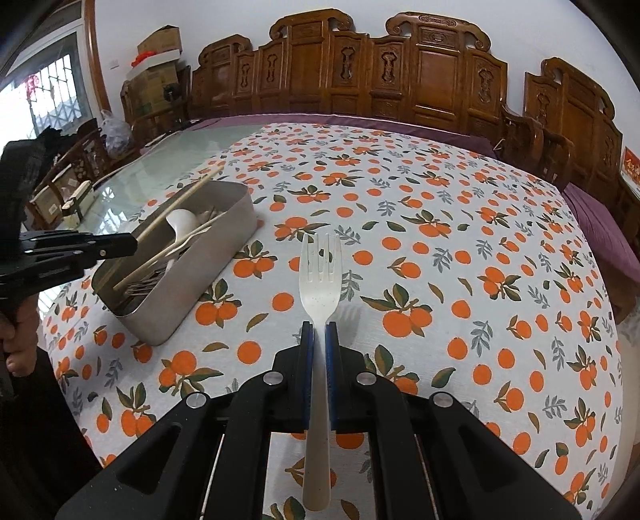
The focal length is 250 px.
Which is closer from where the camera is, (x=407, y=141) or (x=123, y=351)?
(x=123, y=351)

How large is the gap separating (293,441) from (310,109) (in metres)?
1.45

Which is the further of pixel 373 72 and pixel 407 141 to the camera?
pixel 373 72

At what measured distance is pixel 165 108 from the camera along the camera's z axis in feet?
4.25

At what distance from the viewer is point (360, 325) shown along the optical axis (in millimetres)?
206

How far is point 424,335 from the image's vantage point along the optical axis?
0.19 m

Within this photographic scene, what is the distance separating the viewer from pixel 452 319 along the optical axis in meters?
0.20

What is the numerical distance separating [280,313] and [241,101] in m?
1.67

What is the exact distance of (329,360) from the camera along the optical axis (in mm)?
93

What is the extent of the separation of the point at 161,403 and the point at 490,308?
0.32m

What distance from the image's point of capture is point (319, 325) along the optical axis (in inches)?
5.19

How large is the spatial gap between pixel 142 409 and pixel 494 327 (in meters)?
0.34

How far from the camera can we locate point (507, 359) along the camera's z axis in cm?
16.4

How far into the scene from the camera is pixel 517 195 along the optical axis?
34.5 centimetres

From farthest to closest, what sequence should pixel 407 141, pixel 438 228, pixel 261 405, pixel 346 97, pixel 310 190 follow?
pixel 346 97 → pixel 407 141 → pixel 310 190 → pixel 438 228 → pixel 261 405

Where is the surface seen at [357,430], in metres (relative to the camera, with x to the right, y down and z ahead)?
(0.013, 0.052, 0.067)

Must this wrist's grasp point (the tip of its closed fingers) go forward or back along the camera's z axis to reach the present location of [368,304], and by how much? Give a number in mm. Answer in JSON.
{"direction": "forward", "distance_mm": 90}

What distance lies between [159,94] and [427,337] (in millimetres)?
2172

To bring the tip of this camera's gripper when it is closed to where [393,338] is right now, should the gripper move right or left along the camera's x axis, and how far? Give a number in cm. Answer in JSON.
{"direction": "right", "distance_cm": 6.2}

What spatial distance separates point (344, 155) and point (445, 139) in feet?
2.27

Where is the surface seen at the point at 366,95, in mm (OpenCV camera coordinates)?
(242, -886, 1006)

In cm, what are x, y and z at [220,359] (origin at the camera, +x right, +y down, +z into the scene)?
(-8.4, 7.7, 19.1)

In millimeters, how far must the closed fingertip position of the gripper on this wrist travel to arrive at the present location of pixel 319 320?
10

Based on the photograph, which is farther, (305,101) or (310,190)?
(305,101)

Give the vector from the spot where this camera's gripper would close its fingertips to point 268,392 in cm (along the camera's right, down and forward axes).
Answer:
(-1.7, 0.3, -5.7)

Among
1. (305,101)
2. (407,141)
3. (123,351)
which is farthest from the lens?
(305,101)

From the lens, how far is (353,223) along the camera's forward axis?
29.8 cm
